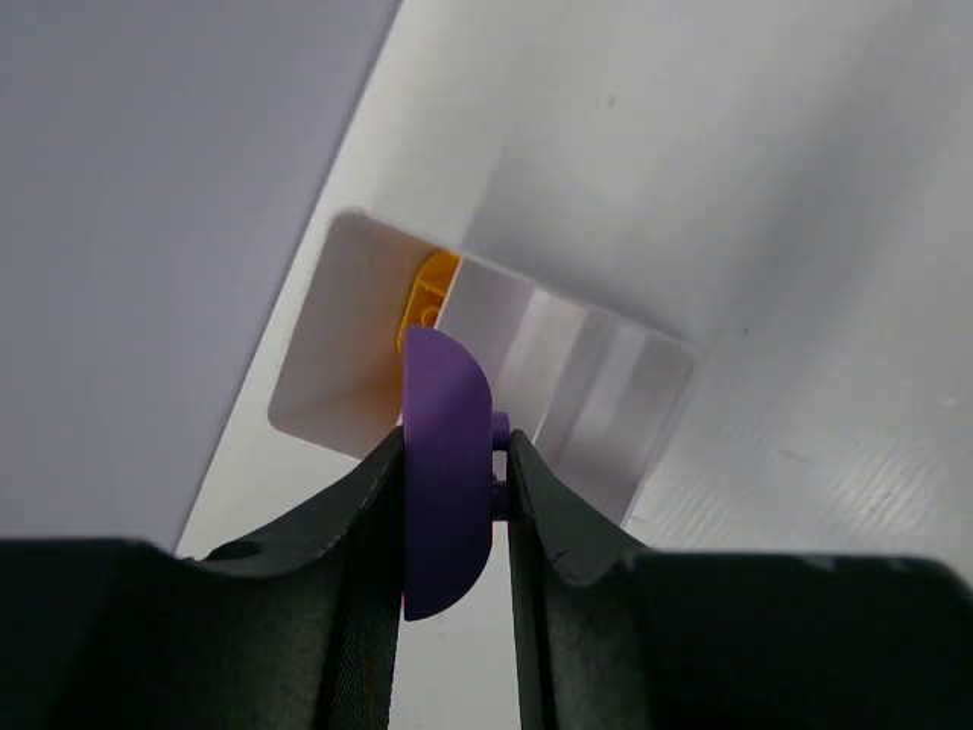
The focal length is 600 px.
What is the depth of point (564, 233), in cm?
32.7
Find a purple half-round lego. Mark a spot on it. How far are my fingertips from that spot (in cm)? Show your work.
Where the fingertips would meet: pixel (460, 439), depth: about 14.9 cm
Purple half-round lego: pixel (441, 502), depth: about 12.6 cm
Forward = object depth - fingertip depth = 12.6 - 14.9 = -2.3 cm
Right of the fingertips: about -0.3 cm
Down from the fingertips: about 1.1 cm
Total distance = sqrt(forward^2 + right^2 + down^2) = sqrt((-2.3)^2 + (-0.3)^2 + 1.1^2) = 2.6 cm
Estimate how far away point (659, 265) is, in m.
0.312
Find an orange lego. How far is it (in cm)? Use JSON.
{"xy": [431, 291], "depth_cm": 29.7}
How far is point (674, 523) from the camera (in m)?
0.319
